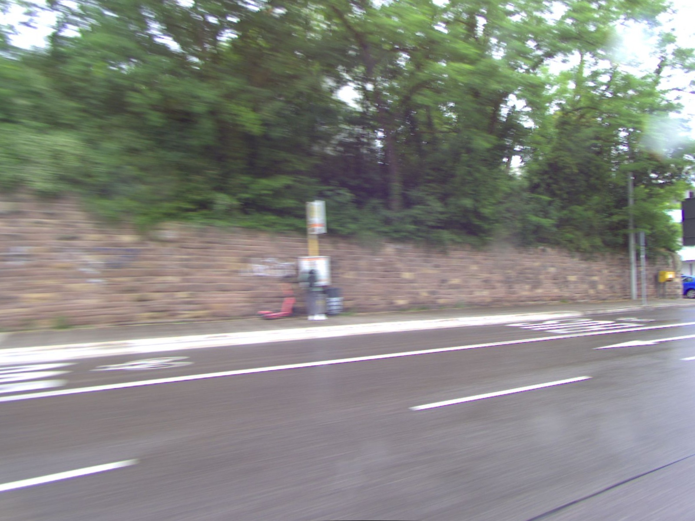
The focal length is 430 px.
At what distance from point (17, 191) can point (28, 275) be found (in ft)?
6.20

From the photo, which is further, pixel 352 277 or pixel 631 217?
pixel 631 217

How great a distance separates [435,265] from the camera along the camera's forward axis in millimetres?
15959

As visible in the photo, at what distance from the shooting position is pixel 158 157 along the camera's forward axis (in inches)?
477

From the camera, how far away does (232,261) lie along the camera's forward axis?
1257 cm

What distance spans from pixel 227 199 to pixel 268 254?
1.96 meters

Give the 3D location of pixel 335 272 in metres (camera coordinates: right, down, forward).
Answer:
(-0.37, 0.37, 14.01)

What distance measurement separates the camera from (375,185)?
59.9ft

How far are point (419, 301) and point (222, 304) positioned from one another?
6.96 m

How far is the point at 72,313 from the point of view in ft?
35.4

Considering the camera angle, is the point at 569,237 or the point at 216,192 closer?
the point at 216,192

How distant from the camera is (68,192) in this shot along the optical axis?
35.9 feet

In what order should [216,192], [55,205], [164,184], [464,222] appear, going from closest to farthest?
1. [55,205]
2. [164,184]
3. [216,192]
4. [464,222]

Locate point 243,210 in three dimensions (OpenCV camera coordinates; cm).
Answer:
(-322, -150, 1361)

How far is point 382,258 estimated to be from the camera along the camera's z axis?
1493 cm

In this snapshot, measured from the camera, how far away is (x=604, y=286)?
20.9 metres

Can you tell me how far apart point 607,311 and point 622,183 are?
9266 mm

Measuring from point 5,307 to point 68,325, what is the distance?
130 centimetres

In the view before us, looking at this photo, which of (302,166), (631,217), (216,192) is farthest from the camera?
(631,217)

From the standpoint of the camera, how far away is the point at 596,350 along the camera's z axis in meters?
8.01

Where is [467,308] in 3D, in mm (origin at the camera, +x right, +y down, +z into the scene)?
(4329, 1670, 15195)

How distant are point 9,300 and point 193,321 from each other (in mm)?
3982
